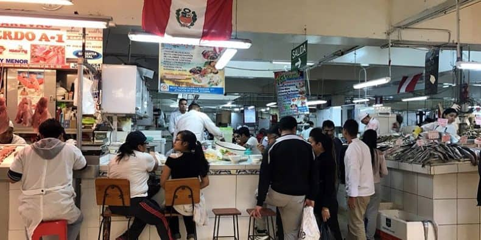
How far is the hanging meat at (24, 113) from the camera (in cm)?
484.4
